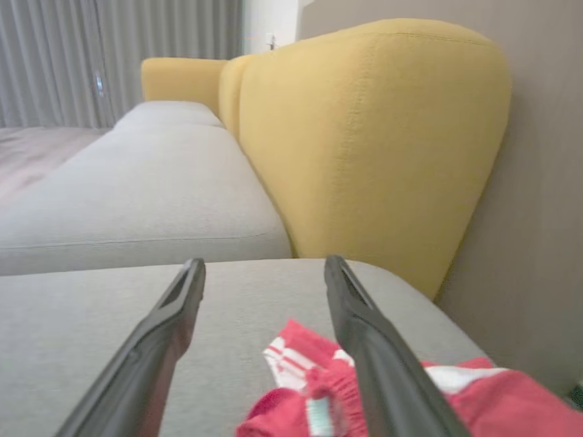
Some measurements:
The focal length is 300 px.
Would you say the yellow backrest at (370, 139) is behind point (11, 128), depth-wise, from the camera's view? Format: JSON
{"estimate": false}
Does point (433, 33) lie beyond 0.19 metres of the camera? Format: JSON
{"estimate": true}
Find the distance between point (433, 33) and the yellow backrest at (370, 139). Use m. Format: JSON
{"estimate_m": 0.17}
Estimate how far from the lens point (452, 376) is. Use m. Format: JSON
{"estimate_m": 0.19}
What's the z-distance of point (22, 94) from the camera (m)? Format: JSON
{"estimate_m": 2.77}
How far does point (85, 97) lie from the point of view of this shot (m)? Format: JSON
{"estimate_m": 2.94}
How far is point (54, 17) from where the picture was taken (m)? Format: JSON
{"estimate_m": 2.62}
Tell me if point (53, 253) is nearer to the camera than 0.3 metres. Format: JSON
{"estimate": false}
